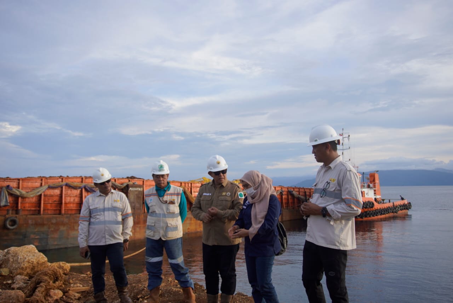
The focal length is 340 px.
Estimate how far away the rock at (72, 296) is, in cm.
515.2
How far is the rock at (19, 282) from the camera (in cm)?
571.1
